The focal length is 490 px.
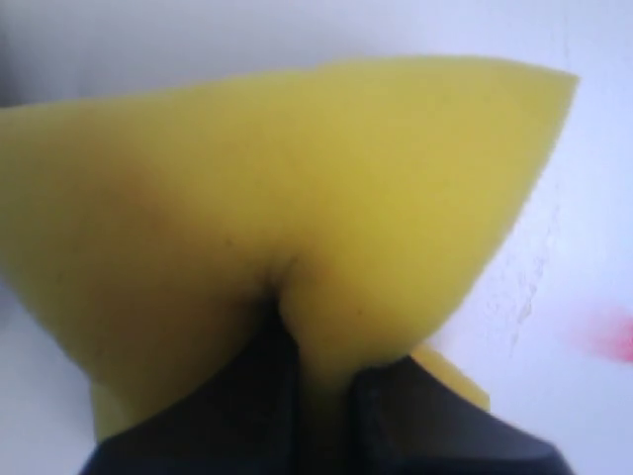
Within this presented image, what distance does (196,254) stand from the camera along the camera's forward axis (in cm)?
12.3

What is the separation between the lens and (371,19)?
0.406 feet

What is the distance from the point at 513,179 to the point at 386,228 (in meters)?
0.039

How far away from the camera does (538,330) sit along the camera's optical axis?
0.143m

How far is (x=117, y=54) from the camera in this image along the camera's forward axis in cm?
12.5

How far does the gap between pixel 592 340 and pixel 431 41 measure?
98mm

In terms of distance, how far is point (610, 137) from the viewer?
0.431ft

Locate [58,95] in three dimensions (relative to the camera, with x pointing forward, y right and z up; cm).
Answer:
(12.7, -6.6, 3.2)

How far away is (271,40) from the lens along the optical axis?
0.124 m

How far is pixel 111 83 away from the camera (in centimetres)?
12.7

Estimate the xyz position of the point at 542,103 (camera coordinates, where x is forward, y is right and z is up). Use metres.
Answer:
(0.129, 0.059, 0.030)

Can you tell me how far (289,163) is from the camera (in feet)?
0.397

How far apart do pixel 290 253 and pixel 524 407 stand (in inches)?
3.46

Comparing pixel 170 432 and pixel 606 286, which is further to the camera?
pixel 606 286

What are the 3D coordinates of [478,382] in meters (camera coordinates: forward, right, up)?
(0.146, 0.048, -0.049)

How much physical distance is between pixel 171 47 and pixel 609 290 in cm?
13.7

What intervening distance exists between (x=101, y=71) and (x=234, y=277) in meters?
0.063

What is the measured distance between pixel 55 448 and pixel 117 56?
0.118 metres

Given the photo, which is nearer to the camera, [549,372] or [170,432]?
[170,432]

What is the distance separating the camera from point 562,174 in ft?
0.437
